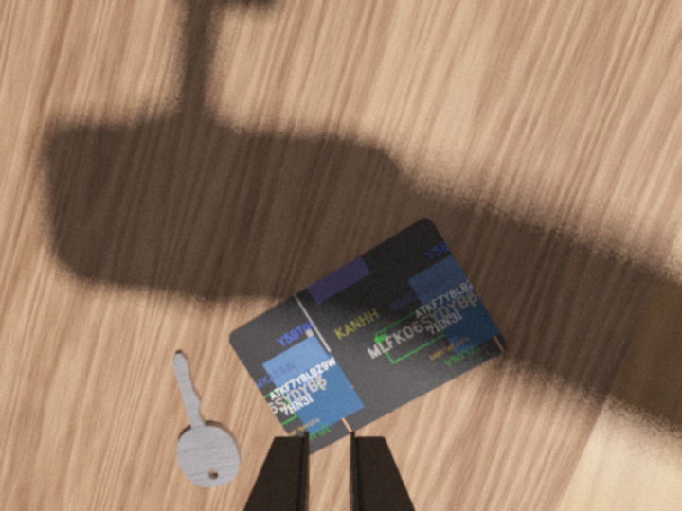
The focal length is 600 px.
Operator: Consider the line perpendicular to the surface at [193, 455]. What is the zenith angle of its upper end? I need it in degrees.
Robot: 0
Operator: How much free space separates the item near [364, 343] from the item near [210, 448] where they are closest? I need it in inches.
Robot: 0.7
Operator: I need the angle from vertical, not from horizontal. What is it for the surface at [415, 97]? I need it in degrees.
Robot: 90
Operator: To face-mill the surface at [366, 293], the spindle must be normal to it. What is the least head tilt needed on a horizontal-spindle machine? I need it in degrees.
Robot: 90
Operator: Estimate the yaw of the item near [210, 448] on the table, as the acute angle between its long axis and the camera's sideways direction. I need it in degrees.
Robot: 75
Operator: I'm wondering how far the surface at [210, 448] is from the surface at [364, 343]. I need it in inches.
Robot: 2.8
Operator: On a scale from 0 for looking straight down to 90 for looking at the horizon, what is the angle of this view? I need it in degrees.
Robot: 12
